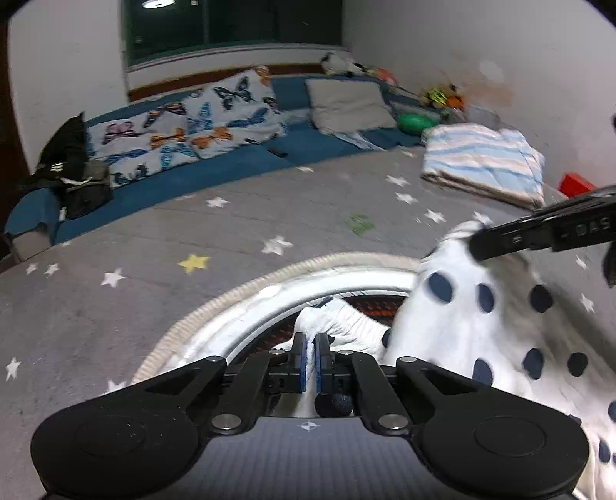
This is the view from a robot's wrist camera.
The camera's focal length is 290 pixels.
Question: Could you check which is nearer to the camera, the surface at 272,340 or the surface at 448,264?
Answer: Looks like the surface at 448,264.

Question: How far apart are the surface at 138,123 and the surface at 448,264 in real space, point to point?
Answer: The distance is about 167 cm.

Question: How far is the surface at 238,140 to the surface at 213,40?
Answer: Straight line: 138 cm.

